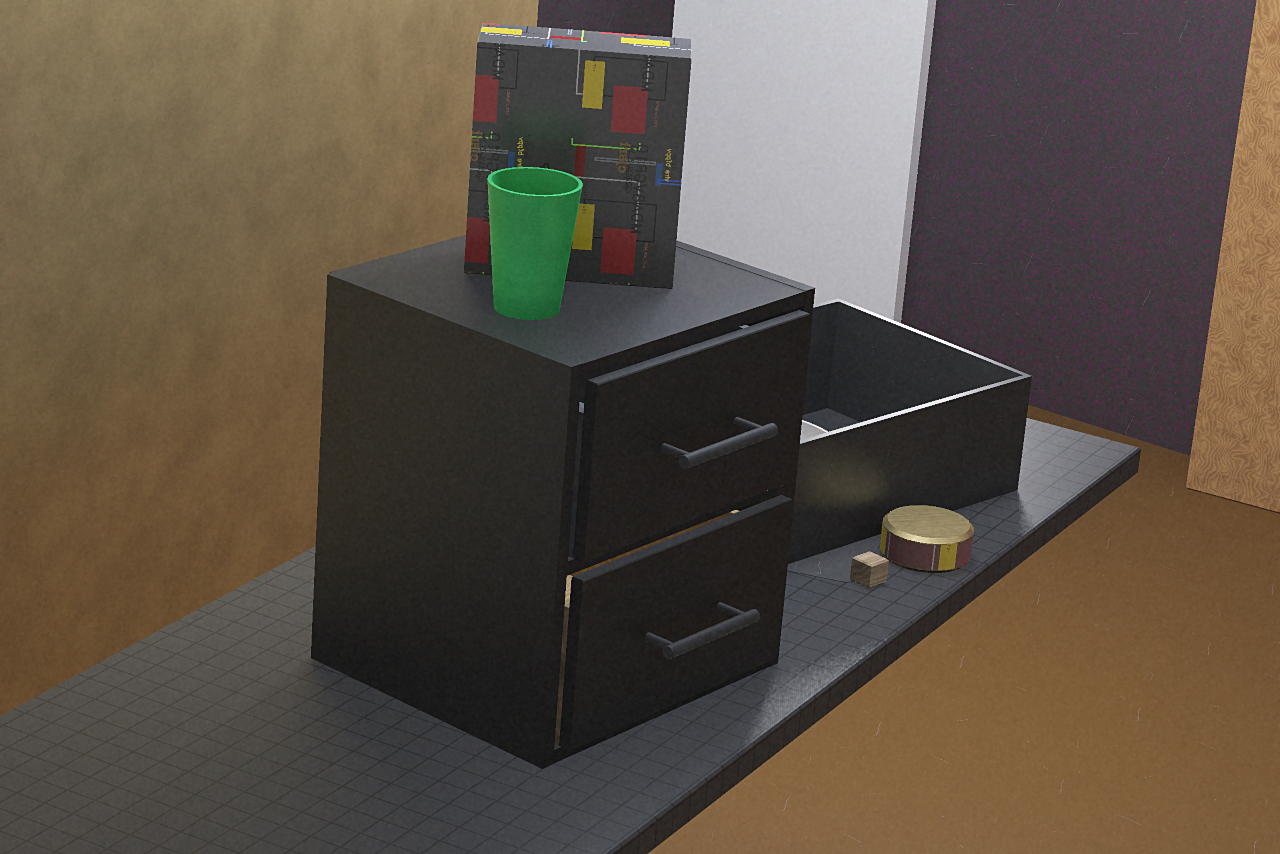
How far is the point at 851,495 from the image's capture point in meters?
3.125

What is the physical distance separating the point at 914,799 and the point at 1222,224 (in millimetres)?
1478

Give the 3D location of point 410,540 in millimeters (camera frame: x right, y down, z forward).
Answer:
(-185, 92, 2719)

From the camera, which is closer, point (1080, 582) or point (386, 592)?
point (386, 592)

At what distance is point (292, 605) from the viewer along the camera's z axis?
2.930 metres

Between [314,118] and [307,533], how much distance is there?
0.455 m

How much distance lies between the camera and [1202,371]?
5.570m

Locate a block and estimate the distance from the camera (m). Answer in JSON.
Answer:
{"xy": [869, 569], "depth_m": 3.048}

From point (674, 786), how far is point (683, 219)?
3.103 metres

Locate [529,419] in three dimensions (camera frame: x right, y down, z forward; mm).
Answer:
(-85, -6, 2596)

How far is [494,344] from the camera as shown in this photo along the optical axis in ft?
8.539

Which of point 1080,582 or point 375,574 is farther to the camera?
point 1080,582

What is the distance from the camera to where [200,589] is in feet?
11.035

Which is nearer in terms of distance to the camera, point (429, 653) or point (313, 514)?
point (429, 653)

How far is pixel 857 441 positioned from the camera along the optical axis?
3106 millimetres

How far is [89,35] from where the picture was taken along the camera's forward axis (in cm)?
298.6

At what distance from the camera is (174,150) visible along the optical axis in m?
3.141

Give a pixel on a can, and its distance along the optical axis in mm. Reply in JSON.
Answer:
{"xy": [926, 539], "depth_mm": 3086}

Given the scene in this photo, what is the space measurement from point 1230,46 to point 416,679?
298.0cm
